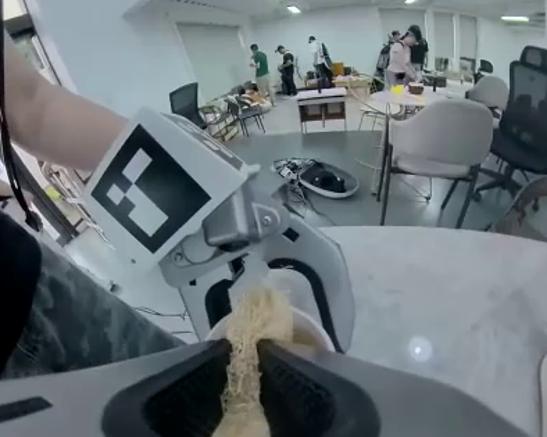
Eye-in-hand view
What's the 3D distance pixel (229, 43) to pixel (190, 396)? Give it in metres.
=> The distance separating pixel (229, 43) and pixel (190, 396) is roughly 5.58 meters.
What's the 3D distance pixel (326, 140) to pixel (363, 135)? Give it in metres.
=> The distance separating pixel (326, 140) and pixel (363, 135) is roughly 0.41 meters.
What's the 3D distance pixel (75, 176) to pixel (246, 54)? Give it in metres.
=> The distance separating pixel (75, 176) and pixel (246, 54) is roughly 4.95 meters.
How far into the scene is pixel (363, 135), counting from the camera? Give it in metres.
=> In camera coordinates, pixel (363, 135) has a depth of 2.22 meters.
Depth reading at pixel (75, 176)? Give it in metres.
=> Relative to the camera, pixel (75, 176) sits at a depth of 0.90 meters.
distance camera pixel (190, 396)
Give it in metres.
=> The range from the camera to pixel (190, 396) is 0.06 meters.
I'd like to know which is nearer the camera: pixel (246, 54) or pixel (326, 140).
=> Between pixel (246, 54) and pixel (326, 140), the lens is nearest to pixel (326, 140).
